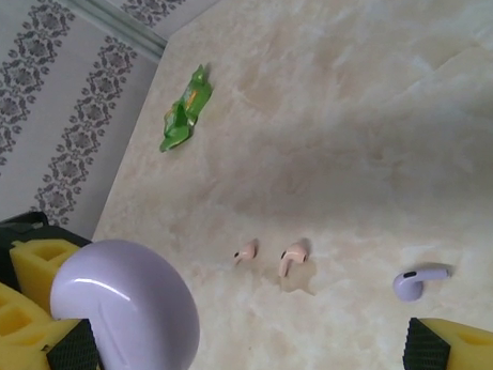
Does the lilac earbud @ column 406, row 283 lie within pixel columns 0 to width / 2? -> no
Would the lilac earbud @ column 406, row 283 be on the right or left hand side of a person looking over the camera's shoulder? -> right
